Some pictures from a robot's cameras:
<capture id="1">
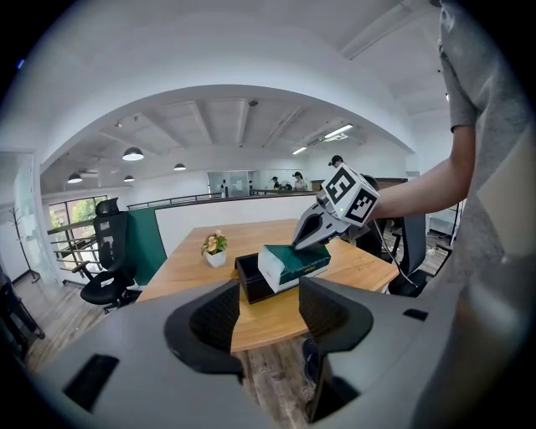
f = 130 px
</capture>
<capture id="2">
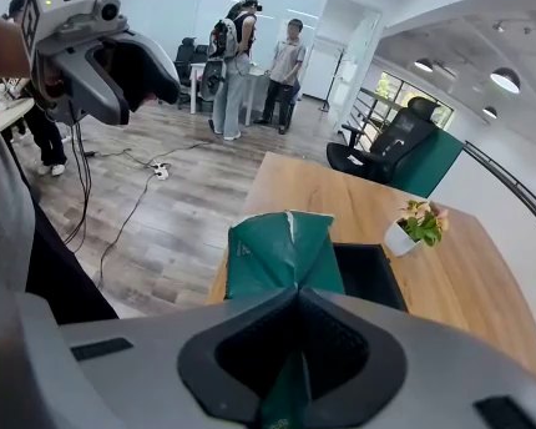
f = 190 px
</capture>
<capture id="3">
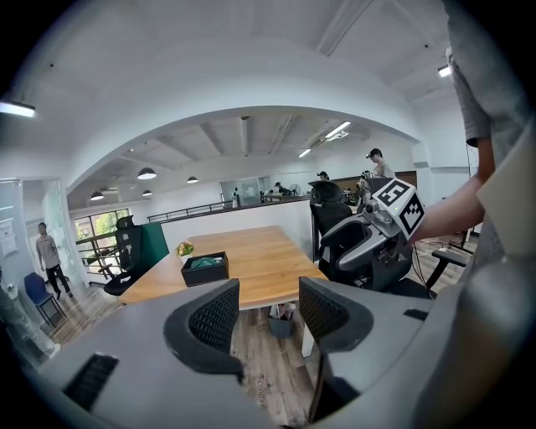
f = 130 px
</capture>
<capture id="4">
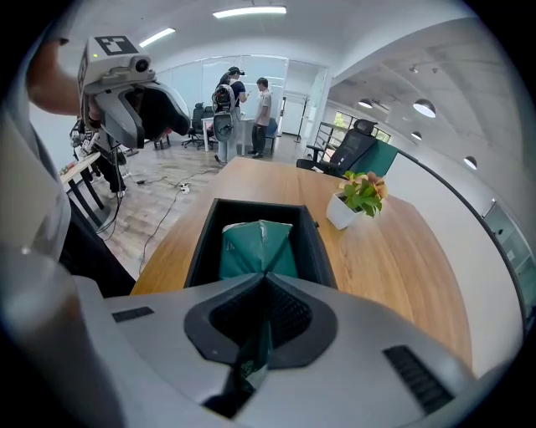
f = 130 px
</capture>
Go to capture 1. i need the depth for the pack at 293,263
About 24.3 cm
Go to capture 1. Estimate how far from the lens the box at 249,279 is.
About 30.5 cm
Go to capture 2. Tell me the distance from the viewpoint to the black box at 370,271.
About 25.9 cm
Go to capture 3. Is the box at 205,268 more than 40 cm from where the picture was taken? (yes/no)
Yes
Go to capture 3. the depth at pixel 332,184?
About 79.0 cm
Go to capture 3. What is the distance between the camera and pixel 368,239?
About 18.2 cm
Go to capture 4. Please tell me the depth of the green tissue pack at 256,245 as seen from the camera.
About 12.9 cm
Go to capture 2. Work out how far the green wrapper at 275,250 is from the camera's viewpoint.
About 13.2 cm
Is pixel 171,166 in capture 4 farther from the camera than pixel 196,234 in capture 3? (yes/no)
Yes
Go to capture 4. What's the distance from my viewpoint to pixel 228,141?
About 206.1 cm
